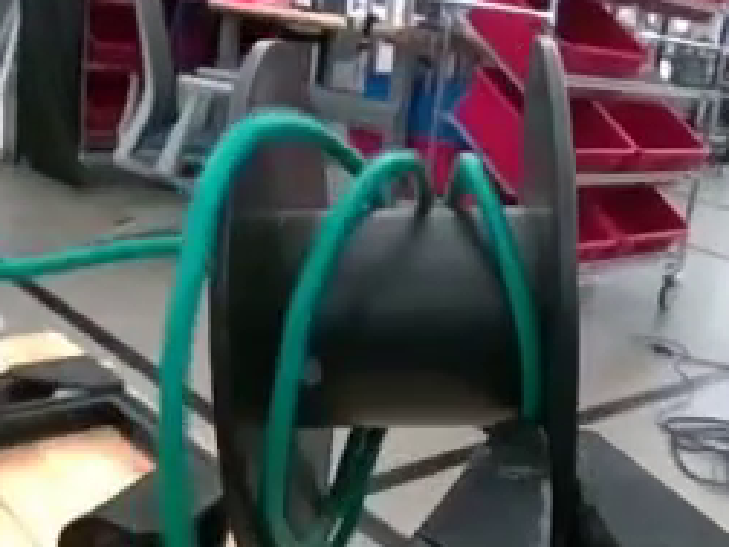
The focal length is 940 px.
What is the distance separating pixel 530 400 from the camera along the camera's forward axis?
4.47 inches

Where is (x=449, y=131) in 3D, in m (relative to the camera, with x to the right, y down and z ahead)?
(0.321, -0.516, 3.426)

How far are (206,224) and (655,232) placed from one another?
3.683 m

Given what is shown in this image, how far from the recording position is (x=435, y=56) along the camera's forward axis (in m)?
3.440

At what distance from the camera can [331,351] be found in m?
0.124

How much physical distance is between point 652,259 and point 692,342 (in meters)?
0.404

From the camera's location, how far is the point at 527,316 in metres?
0.114

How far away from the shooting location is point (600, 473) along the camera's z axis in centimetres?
8.6

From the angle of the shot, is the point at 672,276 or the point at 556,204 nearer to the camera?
the point at 556,204

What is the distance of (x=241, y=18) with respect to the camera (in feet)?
13.283

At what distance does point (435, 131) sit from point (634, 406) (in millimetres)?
1278

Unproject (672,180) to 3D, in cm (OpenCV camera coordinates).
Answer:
(123.9, -37.1, 365.2)

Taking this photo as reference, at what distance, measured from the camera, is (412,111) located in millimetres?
3561

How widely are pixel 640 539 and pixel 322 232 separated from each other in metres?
0.061

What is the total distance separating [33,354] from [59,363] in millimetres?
57

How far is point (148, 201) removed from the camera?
437.1cm

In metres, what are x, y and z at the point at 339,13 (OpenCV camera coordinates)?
(-0.088, -1.051, 3.848)

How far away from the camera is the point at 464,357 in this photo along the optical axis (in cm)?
12.0

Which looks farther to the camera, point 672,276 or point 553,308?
point 672,276

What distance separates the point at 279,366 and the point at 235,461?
13 millimetres
